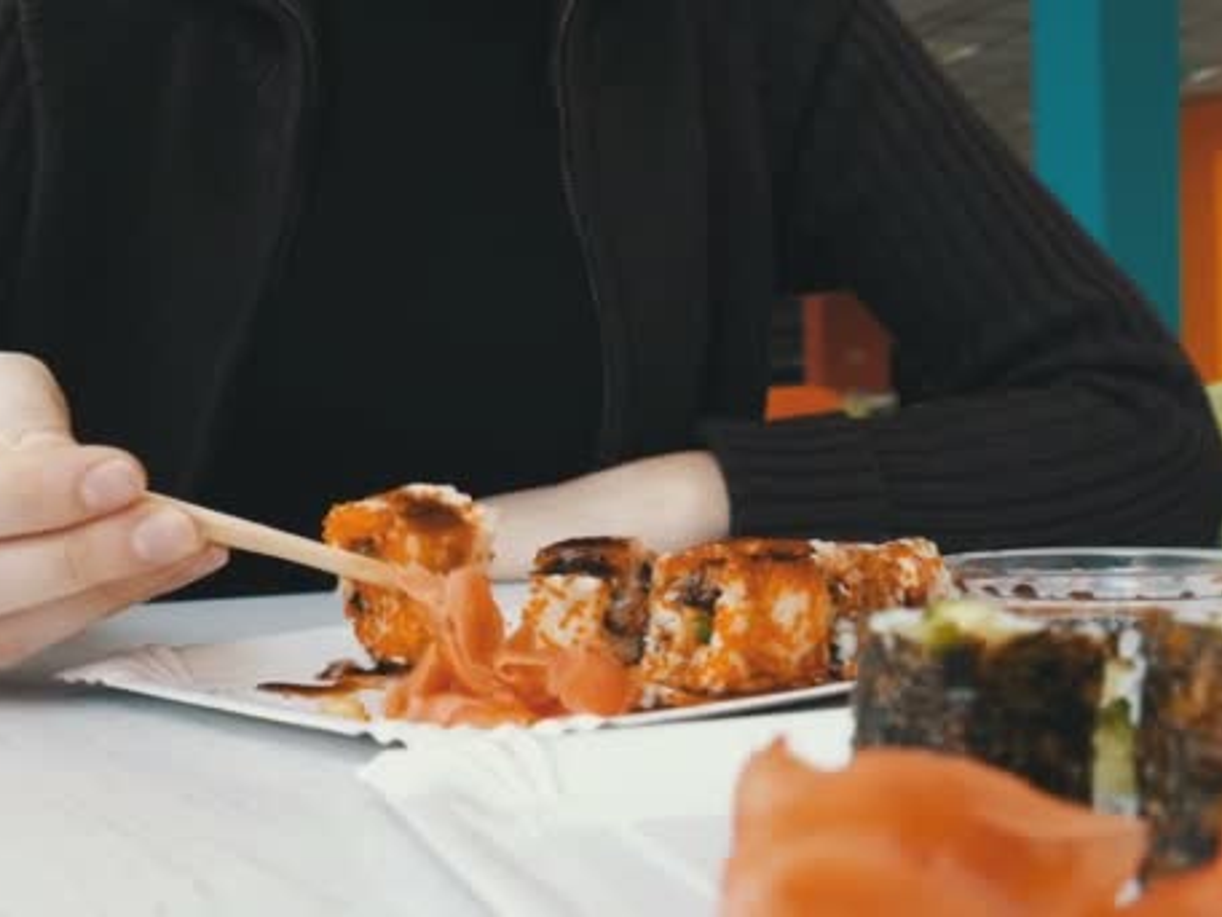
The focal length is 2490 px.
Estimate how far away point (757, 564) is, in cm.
50.7
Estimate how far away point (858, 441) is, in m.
0.712
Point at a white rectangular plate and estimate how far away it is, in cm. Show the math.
Pixel: (312, 658)
Opposite edges: (65, 674), (848, 690)
Apparent size = √((848 - 65)² + (690 - 674)²) = 783 px
Real size ≈ 16.8 cm
Distance from the camera = focal length · real size / apparent size = 2490 · 16.8 / 783 = 53.4 cm
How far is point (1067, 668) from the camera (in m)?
0.358
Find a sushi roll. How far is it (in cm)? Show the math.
Pixel: (1188, 736)
Opposite edges: (1180, 870), (1196, 620)
Apparent size = √((1196 - 1180)² + (870 - 620)²) = 251 px
Real size ≈ 3.5 cm
Distance from the camera = focal length · real size / apparent size = 2490 · 3.5 / 251 = 34.7 cm
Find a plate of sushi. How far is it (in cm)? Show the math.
Pixel: (545, 631)
Opposite edges: (71, 671), (947, 591)
Apparent size = √((947 - 71)² + (671 - 591)²) = 880 px
Real size ≈ 18.0 cm
Distance from the camera = focal length · real size / apparent size = 2490 · 18.0 / 880 = 50.9 cm
